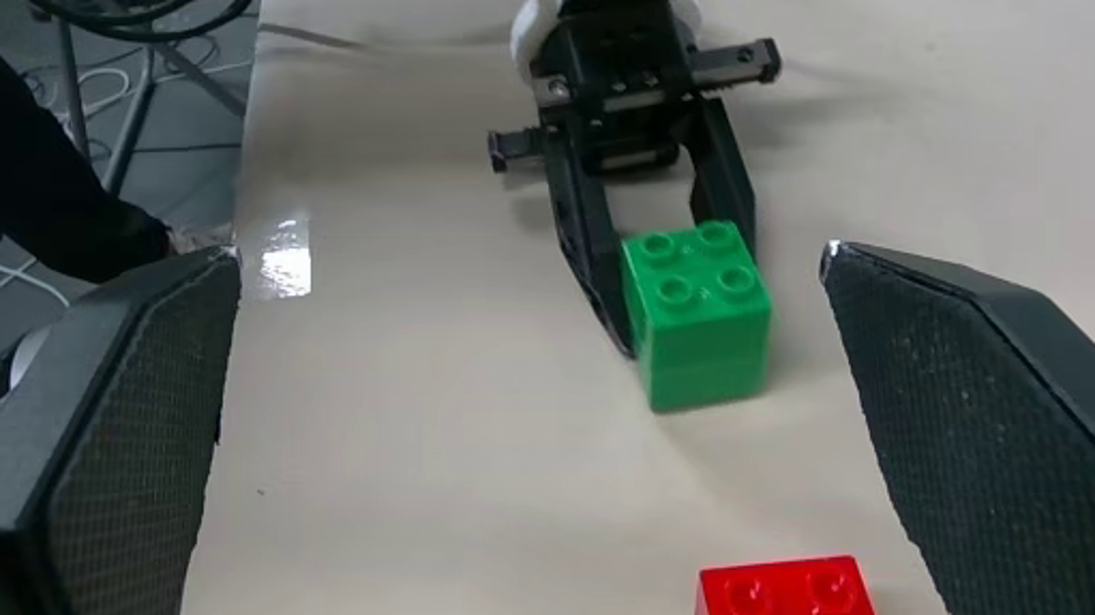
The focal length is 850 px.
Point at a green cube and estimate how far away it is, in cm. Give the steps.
Location: (699, 301)
Opposite edges: (685, 233), (717, 401)
Size in the image = √((717 - 685)² + (401 - 233)²) = 171 px
Real size ≈ 4.6 cm
Depth = focal length · real size / size in the image = 850 · 4.6 / 171 = 22.9 cm
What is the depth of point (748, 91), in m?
0.32
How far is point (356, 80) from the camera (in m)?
0.35
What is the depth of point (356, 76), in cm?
35.6
